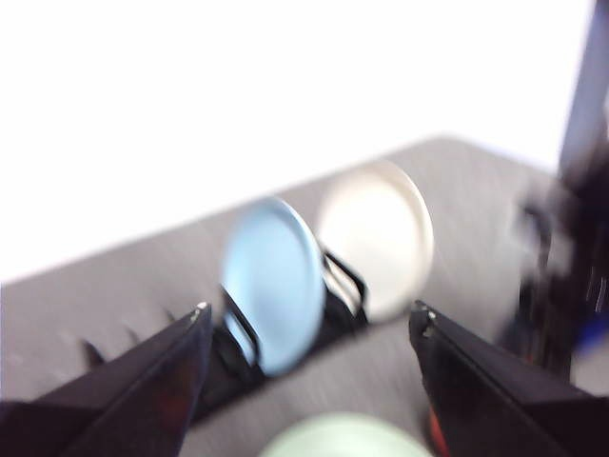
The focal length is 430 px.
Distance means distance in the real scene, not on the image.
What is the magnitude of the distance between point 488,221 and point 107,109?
26.90 inches

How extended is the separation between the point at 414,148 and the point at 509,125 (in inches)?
10.63

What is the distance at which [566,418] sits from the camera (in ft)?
0.213

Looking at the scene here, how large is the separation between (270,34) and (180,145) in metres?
0.258

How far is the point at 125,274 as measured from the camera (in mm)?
726

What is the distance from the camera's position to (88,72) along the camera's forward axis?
0.659 metres

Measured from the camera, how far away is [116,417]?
0.079m

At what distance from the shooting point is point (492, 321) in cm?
59.8

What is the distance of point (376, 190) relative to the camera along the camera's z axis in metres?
0.614

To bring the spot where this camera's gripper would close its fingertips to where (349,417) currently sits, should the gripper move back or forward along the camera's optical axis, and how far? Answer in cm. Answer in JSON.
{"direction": "forward", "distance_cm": 35.9}

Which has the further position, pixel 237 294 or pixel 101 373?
pixel 237 294

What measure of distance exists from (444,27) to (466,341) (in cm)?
104.7

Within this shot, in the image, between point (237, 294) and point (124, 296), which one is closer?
point (237, 294)

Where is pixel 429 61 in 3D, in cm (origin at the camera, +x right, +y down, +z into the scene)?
(27.5, -39.3, 101.5)

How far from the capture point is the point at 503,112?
1.137 m

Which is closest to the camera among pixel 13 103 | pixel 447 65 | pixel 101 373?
pixel 101 373

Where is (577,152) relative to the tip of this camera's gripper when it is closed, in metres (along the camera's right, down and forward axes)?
(0.222, -0.091, 0.231)

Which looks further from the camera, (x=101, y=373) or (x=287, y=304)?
(x=287, y=304)

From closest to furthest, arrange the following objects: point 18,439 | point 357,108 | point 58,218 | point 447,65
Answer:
point 18,439 → point 58,218 → point 357,108 → point 447,65

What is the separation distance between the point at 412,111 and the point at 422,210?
59.1cm

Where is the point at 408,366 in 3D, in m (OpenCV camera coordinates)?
(0.122, 0.173, 0.547)

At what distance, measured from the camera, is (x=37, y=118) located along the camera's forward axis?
0.649 meters

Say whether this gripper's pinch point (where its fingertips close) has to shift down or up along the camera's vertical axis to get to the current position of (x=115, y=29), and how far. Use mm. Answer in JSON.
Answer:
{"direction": "up", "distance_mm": 326}

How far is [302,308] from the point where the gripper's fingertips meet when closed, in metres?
0.368

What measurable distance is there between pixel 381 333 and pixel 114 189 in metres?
0.517

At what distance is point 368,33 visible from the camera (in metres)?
0.894

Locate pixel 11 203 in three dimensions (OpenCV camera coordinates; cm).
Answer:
(-47.1, -4.1, 68.1)
